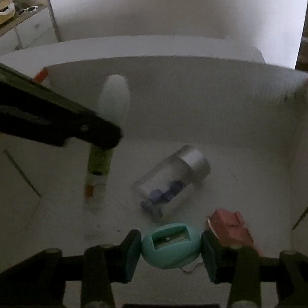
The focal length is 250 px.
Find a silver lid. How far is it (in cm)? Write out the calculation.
Pixel: (197, 162)
Endpoints: (182, 147), (205, 177)
Span in pixels = √((205 − 182)² + (177 − 147)²) = 38 px
Physical span ≈ 3.5 cm
Distance from the camera = focal length × physical span / span in pixels = 250 × 3.5 / 38 = 23.0 cm
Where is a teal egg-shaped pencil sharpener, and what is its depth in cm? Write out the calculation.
Pixel: (171, 246)
Endpoints: (170, 224), (170, 269)
Span in pixels = 269 − 224 = 45 px
Physical span ≈ 2.4 cm
Distance from the camera = focal length × physical span / span in pixels = 250 × 2.4 / 45 = 13.3 cm
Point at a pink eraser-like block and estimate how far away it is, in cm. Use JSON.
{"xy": [231, 227], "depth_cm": 19.3}
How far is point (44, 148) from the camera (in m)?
0.25
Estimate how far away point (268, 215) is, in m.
0.22
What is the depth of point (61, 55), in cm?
48.9
